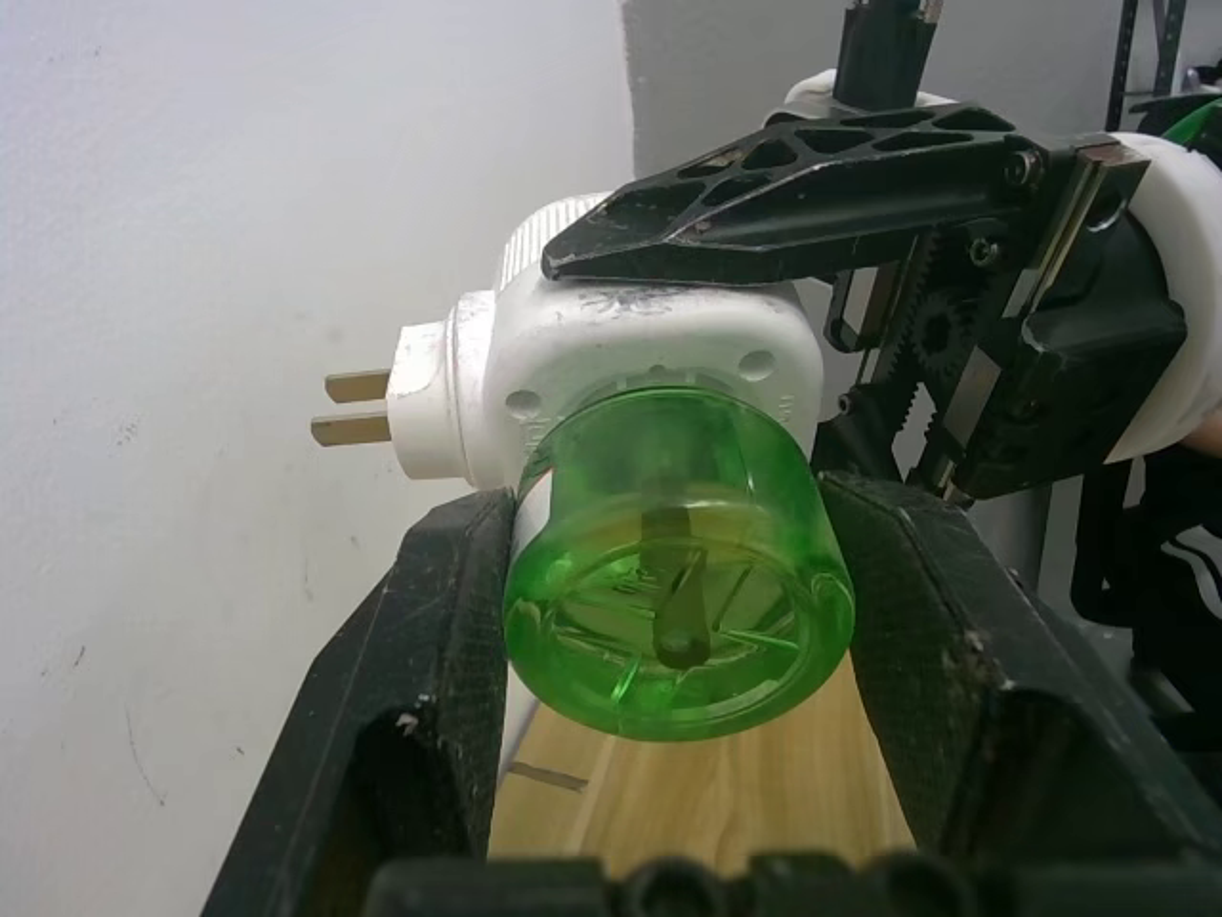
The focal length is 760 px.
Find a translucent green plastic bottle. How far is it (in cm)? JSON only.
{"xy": [680, 593], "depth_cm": 8.6}
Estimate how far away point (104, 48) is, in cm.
18.4
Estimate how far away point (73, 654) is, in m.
0.178
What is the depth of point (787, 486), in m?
0.089
